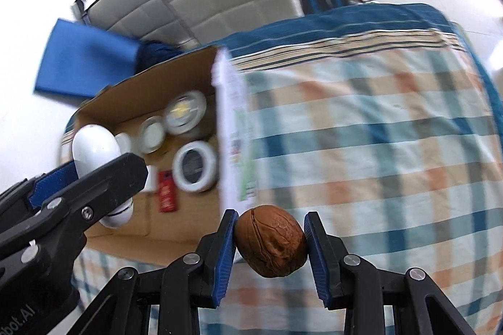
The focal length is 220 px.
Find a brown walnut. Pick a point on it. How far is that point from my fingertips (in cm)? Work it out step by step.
Where the fingertips would meet: at (272, 220), depth ≈ 12.9 cm
Brown walnut: at (271, 241), depth ≈ 9.7 cm
Forward = object depth − fingertip depth = 9.7 − 12.9 = -3.2 cm
Right of the fingertips ≈ -0.1 cm
Down from the fingertips ≈ 0.1 cm
Straight-line distance = √(forward² + right² + down²) = √((-3.2)² + (-0.1)² + 0.1²) = 3.2 cm
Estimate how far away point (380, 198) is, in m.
0.263
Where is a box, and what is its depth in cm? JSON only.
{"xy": [135, 232], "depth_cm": 35.0}
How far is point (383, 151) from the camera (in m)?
0.271
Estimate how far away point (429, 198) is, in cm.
24.2
